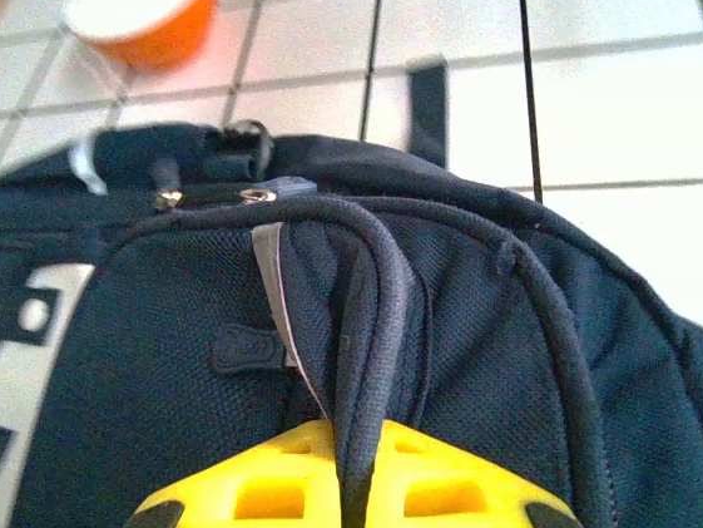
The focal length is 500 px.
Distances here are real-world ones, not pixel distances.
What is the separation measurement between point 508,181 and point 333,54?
163 millimetres

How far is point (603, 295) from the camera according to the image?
0.150 meters

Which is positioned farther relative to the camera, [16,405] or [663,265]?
[663,265]

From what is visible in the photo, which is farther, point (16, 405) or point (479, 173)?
point (479, 173)

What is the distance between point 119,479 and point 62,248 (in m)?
0.132

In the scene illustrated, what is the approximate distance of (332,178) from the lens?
19.4 cm

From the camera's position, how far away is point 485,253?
0.120m

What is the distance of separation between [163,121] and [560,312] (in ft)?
1.108

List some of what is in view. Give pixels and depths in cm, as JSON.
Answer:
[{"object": "backpack", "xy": [475, 331], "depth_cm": 11.2}]

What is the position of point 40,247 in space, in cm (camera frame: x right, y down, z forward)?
(-14.9, -0.8, 23.1)

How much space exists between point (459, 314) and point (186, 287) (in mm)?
84

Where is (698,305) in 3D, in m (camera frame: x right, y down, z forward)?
(0.154, 0.018, 0.223)

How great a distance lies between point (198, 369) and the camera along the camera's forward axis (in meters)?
0.139

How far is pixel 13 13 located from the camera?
489 millimetres

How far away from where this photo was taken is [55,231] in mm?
235

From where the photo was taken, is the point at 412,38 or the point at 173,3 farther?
the point at 173,3

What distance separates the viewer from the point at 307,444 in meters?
0.080

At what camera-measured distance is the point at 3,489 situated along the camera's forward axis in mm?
180
